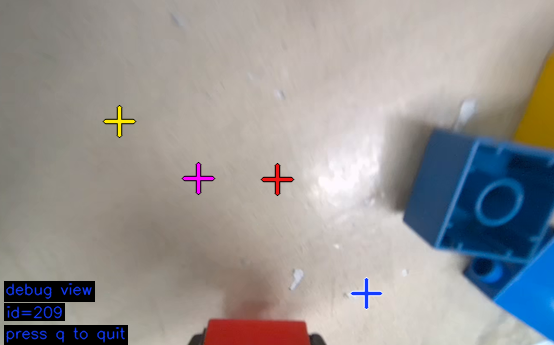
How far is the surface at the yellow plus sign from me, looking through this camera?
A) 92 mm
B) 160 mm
A) 92 mm
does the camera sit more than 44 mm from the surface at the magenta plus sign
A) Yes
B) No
A) Yes
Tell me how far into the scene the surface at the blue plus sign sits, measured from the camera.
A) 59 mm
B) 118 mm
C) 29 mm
B) 118 mm
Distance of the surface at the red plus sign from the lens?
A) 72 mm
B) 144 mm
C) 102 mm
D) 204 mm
C) 102 mm
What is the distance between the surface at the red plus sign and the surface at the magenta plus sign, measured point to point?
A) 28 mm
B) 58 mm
A) 28 mm
